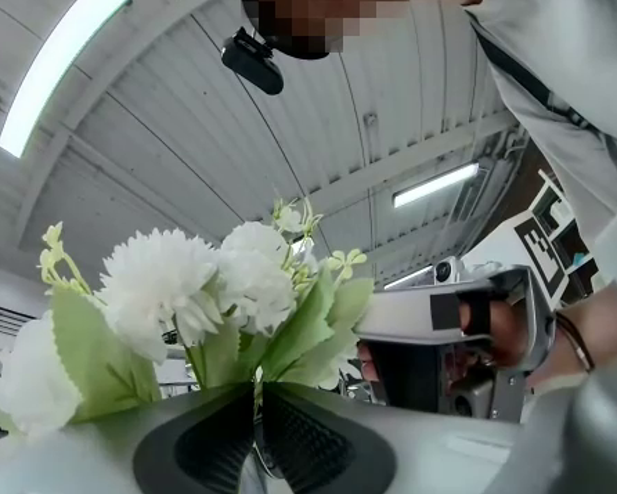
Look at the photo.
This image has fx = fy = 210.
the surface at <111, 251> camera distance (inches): 71.5
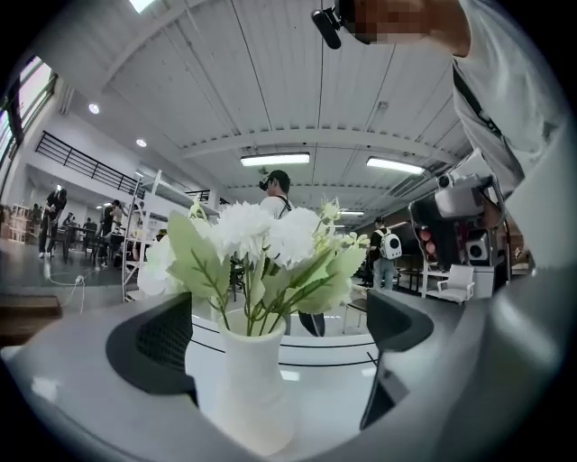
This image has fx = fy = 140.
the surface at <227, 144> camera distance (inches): 78.4
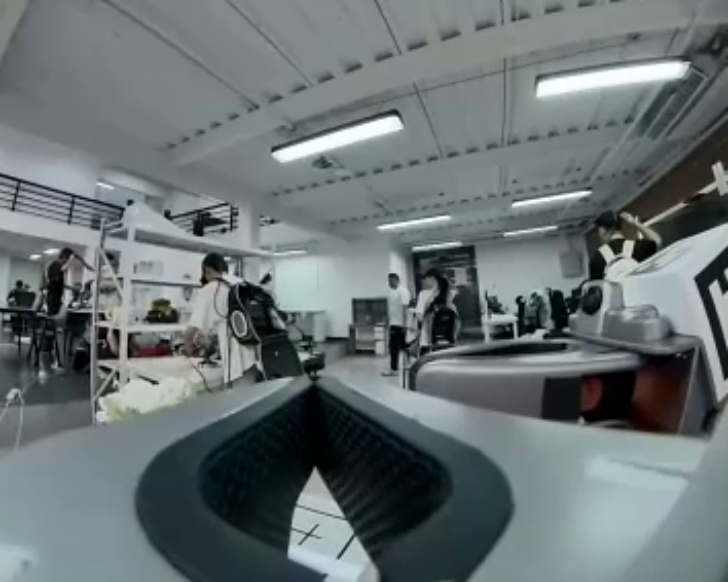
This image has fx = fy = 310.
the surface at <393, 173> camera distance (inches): 156.0
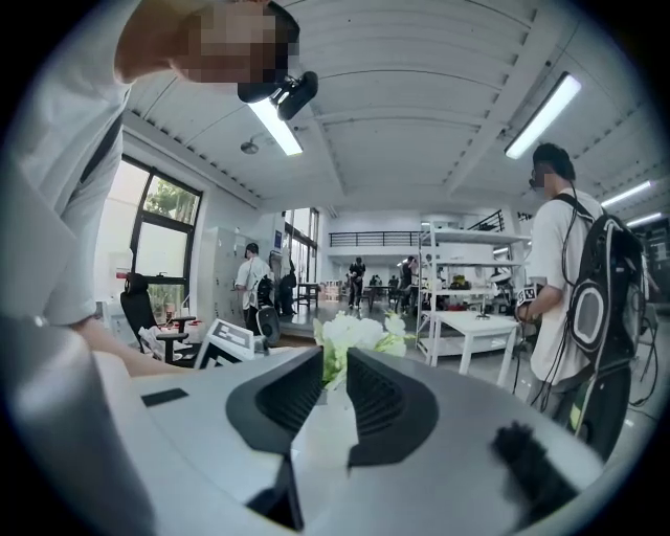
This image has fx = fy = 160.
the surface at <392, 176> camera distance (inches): 93.7
